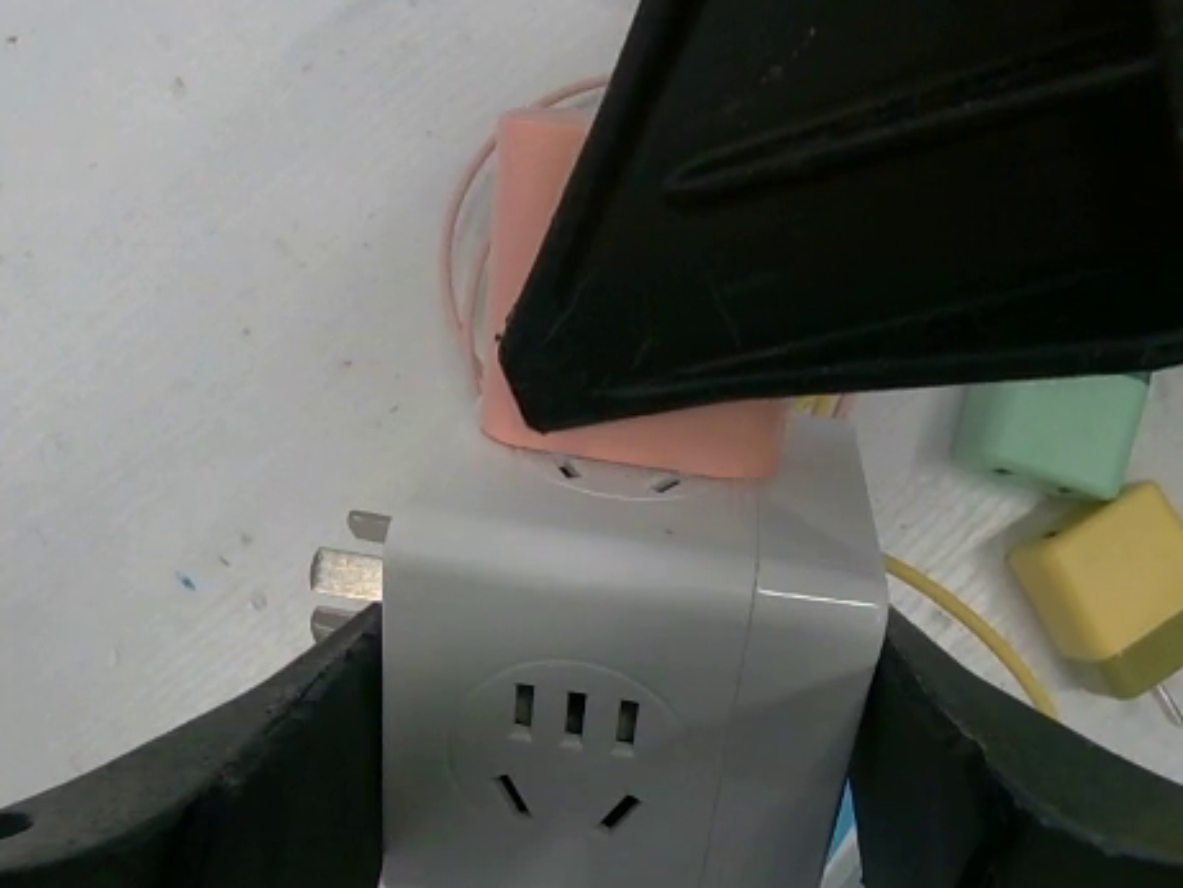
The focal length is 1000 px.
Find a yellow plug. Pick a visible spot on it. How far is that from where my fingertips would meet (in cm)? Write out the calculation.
Where the fingertips would meet: at (630, 610), depth ≈ 14.8 cm
Yellow plug: at (1127, 596), depth ≈ 25.1 cm
Forward = object depth - fingertip depth = 25.1 - 14.8 = 10.3 cm
Right of the fingertips ≈ 11.9 cm
Down from the fingertips ≈ 1.4 cm
Total distance = √(forward² + right² + down²) = √(10.3² + 11.9² + 1.4²) = 15.8 cm
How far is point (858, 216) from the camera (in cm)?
9.6
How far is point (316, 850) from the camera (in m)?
0.10
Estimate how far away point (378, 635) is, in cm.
12.6
